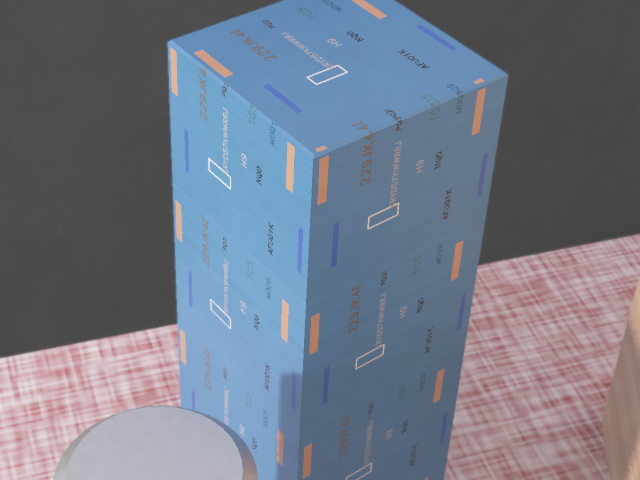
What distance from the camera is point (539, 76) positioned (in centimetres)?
101.4

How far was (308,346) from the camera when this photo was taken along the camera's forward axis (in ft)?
1.277

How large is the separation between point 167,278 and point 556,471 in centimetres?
54.8

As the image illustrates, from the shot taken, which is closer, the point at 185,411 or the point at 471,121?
the point at 185,411

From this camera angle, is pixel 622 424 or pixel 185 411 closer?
pixel 185 411

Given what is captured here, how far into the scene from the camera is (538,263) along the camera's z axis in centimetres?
61.6

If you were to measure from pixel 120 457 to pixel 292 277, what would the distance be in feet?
0.236

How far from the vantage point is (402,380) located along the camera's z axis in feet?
1.425

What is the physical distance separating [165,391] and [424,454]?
0.408ft

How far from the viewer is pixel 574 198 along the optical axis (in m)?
1.113

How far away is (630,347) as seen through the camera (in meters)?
0.499

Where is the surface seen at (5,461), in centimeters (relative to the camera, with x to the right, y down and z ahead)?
(-12.2, 8.6, 51.2)

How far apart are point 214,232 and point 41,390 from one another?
0.170 meters

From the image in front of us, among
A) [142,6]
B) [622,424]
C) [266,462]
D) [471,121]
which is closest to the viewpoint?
[471,121]

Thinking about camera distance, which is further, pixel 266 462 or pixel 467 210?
pixel 266 462

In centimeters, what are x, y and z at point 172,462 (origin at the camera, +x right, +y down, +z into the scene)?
(-3.8, 5.8, 34.3)

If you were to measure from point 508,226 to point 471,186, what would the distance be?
720 mm

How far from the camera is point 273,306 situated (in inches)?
15.50

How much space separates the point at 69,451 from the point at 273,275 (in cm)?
7.9

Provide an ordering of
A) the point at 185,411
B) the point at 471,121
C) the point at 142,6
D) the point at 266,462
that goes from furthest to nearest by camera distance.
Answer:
the point at 142,6 → the point at 266,462 → the point at 471,121 → the point at 185,411

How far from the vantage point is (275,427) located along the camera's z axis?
0.425 m

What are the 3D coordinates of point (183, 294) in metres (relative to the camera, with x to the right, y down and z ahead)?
(-0.046, 0.018, 0.443)

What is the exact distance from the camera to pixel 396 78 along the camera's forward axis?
373mm
